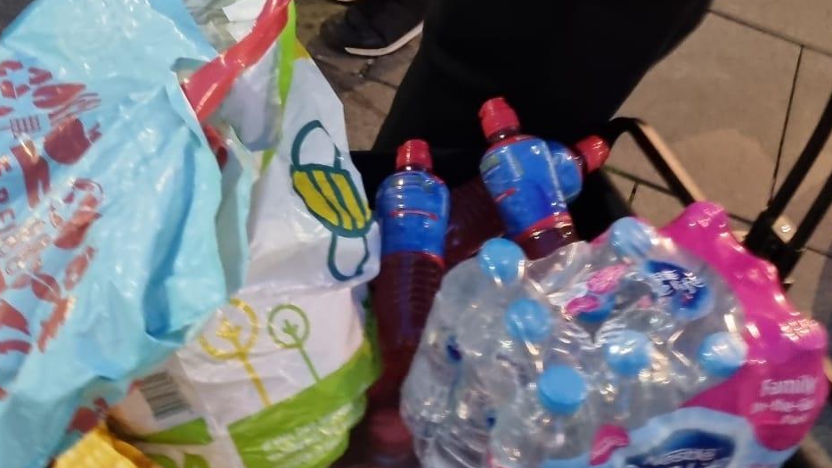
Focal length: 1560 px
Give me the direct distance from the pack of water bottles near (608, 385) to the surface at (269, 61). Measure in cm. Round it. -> They're about 34 cm apart.
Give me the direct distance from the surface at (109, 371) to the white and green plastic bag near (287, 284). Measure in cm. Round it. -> They're about 17 cm apart.
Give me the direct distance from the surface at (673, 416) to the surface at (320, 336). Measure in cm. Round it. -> They're about 26 cm apart.
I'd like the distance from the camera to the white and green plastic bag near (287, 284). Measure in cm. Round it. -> The depth is 112 cm.
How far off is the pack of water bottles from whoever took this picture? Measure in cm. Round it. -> It's about 114 cm away.
